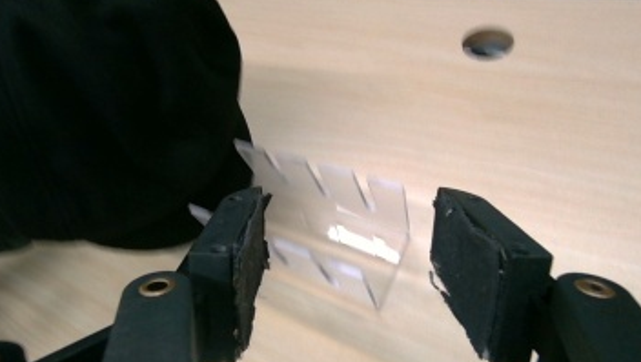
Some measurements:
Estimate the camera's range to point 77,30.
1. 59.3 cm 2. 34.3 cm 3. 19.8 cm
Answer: 3
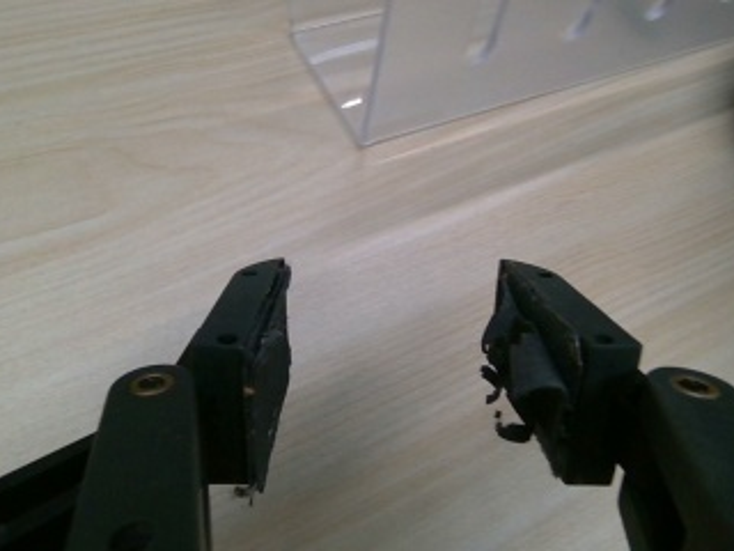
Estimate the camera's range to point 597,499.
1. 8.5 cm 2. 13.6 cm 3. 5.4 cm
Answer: 2
